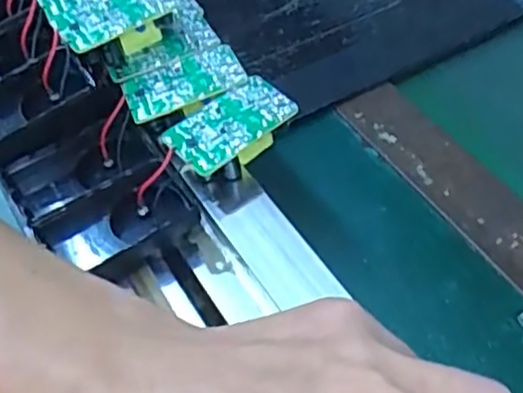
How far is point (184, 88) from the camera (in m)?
0.365
